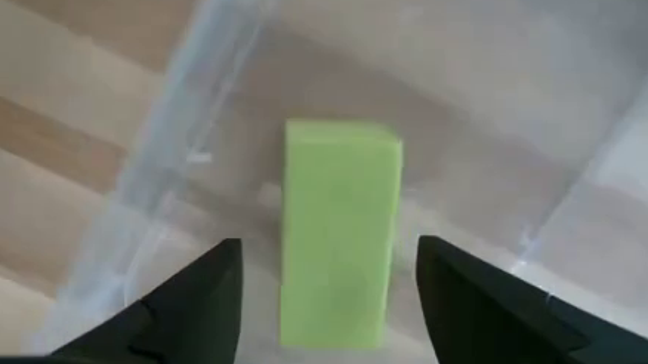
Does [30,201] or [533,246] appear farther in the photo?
[533,246]

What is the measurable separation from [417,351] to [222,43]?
131 millimetres

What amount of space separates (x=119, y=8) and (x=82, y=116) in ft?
0.118

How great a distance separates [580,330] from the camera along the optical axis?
0.217 feet

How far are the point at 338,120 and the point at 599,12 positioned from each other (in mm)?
88

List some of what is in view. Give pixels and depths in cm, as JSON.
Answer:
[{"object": "yellow-green bar", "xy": [339, 233], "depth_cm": 12.9}]

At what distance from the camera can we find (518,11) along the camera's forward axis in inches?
5.95

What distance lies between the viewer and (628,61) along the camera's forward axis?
159 millimetres

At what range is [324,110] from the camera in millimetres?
154

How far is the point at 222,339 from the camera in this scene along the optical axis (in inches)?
3.37

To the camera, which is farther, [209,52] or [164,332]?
[209,52]

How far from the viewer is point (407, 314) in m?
0.179

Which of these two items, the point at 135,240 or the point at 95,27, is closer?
the point at 95,27

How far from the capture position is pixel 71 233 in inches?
6.21

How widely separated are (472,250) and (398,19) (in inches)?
3.28

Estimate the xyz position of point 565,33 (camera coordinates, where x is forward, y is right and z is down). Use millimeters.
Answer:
(155, 76, -47)

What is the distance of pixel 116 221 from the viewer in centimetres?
15.8

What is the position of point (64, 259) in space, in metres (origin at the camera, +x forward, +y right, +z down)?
(0.160, -0.090, 0.027)
